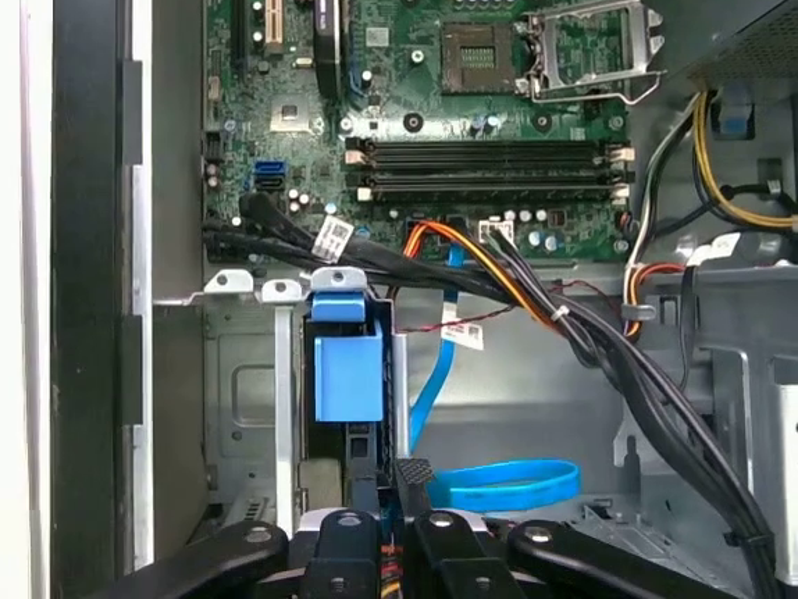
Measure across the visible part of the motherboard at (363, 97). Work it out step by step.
Actual size ≈ 23.1 cm
Edge pixels: (205, 97), (617, 97)
Size in pixels = 617 - 205 = 412 px
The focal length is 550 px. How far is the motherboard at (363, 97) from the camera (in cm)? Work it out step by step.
Depth = focal length × actual size / size in pixels = 550 × 23.1 / 412 = 30.8 cm
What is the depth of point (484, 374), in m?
0.33
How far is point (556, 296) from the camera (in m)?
0.27
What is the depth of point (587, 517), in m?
0.31
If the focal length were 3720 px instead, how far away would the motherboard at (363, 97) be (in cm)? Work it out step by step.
Depth = focal length × actual size / size in pixels = 3720 × 23.1 / 412 = 208.6 cm
